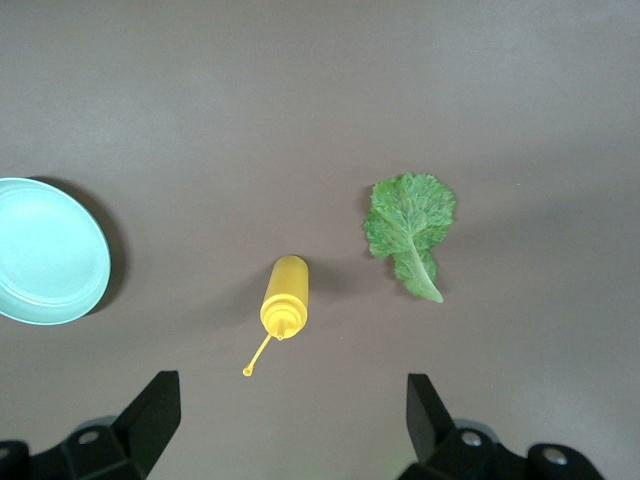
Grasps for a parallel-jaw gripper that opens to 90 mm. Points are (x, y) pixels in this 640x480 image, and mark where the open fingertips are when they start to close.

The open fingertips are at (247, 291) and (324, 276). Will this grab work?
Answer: No

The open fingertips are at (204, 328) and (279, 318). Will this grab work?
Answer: No

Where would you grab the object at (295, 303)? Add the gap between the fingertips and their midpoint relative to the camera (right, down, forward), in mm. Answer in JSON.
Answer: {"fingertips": [[245, 291], [306, 339]], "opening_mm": 83, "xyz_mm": [-48, 78, 406]}

